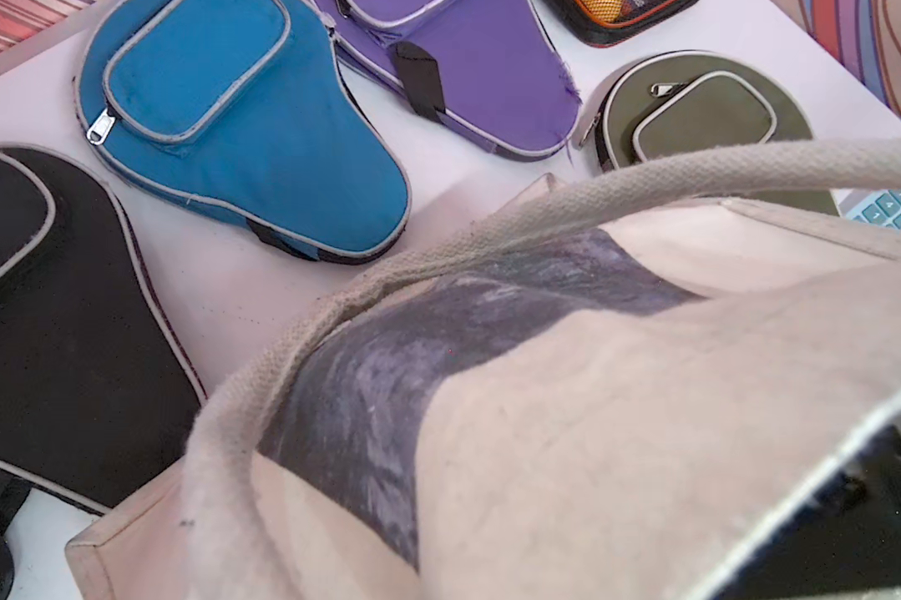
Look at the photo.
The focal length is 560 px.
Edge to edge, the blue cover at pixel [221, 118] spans 19 cm.
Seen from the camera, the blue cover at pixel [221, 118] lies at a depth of 42 cm.
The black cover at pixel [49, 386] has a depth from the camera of 36 cm.
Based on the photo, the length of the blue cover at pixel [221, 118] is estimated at 26 cm.
